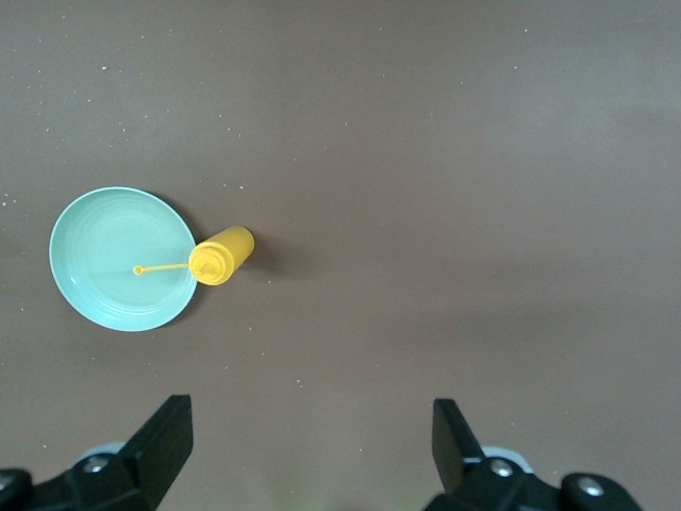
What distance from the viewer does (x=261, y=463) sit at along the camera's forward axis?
0.642m

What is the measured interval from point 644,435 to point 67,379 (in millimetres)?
894

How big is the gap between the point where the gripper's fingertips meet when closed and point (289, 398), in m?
0.487

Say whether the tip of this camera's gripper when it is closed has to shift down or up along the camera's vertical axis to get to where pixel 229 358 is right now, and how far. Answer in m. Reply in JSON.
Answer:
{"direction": "down", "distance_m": 0.089}

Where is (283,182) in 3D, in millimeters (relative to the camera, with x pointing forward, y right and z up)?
(557, -81, 101)

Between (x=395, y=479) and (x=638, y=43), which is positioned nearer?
(x=638, y=43)

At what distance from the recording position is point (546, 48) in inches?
20.91

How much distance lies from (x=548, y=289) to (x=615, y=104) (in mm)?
264

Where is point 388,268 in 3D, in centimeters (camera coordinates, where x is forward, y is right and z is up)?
(58.3, 6.4, -1.6)

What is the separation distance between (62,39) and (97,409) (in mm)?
516

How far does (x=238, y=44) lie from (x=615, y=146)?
0.521 meters

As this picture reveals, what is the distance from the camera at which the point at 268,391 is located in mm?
617

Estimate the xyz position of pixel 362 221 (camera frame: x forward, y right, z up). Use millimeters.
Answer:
(569, 26, 49)

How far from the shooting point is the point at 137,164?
0.548 meters

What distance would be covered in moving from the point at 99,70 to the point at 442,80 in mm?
443

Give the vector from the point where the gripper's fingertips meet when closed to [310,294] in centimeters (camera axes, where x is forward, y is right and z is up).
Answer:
(42.4, -3.6, 0.7)

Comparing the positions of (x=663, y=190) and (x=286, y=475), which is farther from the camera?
(x=286, y=475)

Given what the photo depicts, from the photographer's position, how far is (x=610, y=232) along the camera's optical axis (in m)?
0.581

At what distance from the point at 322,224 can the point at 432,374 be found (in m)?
0.278

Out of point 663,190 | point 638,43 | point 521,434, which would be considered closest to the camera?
point 638,43

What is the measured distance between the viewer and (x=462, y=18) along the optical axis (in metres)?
0.522

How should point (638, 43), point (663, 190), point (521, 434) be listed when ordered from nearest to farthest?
point (638, 43) < point (663, 190) < point (521, 434)

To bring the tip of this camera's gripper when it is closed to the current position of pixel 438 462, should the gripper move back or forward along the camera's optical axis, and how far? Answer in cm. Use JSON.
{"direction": "back", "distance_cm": 2.4}

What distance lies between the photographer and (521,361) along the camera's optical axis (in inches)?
24.29

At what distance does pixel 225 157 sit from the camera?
1.800 ft

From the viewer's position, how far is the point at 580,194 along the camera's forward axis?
569 mm

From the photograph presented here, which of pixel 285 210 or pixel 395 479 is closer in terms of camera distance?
pixel 285 210
